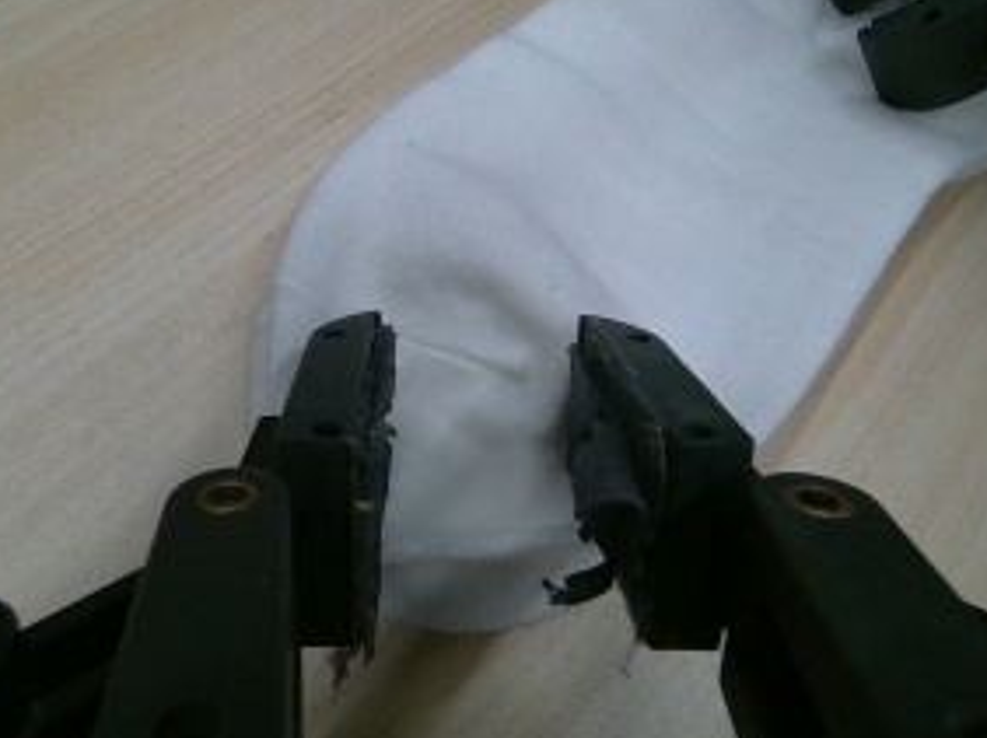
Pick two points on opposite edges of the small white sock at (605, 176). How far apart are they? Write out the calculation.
Physical size ≈ 8.6 cm
Edge pixels: (496, 39), (790, 408)
Apparent size = √((790 - 496)² + (408 - 39)²) = 472 px
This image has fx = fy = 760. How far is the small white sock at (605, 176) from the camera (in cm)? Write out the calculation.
Distance = focal length · physical size / apparent size = 760 · 8.6 / 472 = 13.8 cm
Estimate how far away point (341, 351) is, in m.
0.090
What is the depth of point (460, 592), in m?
0.095
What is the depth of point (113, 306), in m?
0.120
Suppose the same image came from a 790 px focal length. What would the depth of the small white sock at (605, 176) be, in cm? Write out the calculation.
Distance = focal length · physical size / apparent size = 790 · 8.6 / 472 = 14.4 cm
